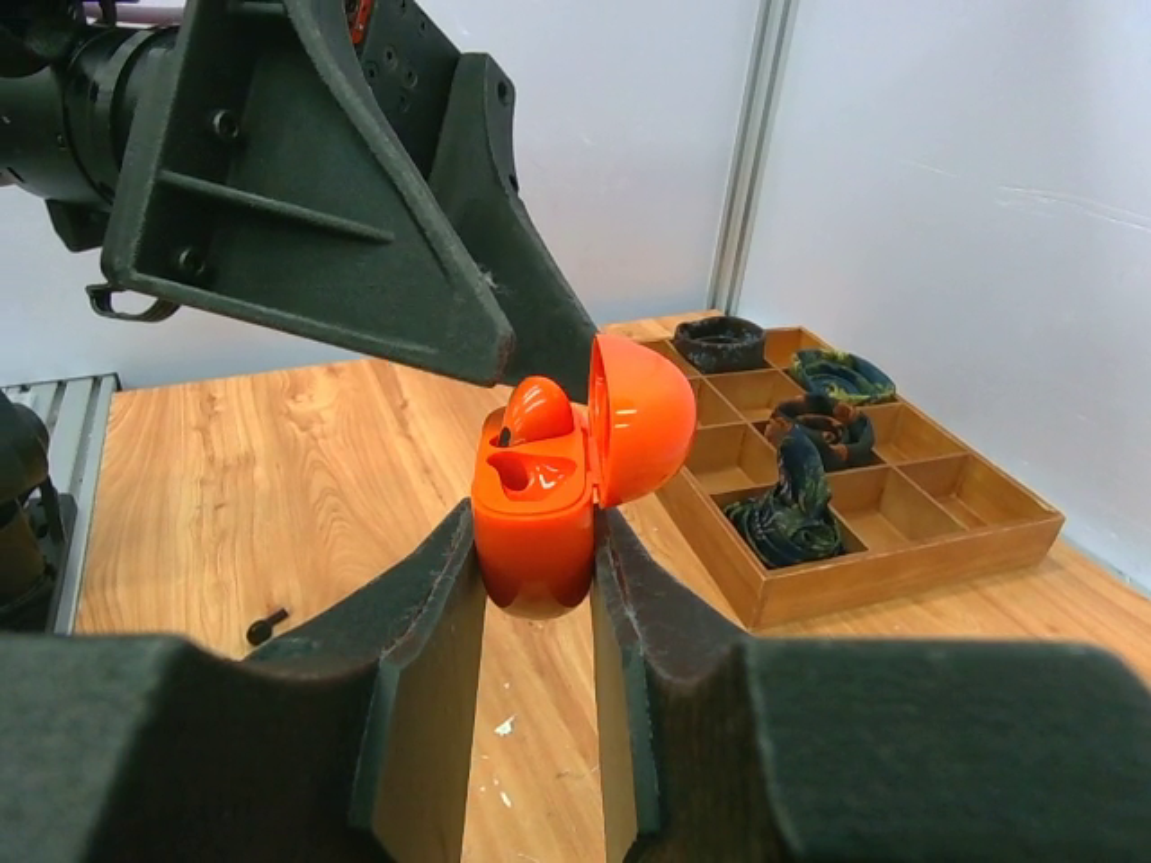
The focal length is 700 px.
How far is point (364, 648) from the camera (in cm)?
7.4
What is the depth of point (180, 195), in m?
0.14
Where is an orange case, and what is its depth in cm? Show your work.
Pixel: (572, 459)
Edges: (483, 577), (650, 351)
Size in pixels = √((650 - 483)² + (577 - 351)²) = 281 px
Actual size ≈ 4.8 cm
Distance from the camera = focal length × actual size / size in pixels = 700 × 4.8 / 281 = 12.0 cm
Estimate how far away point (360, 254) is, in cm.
14.1
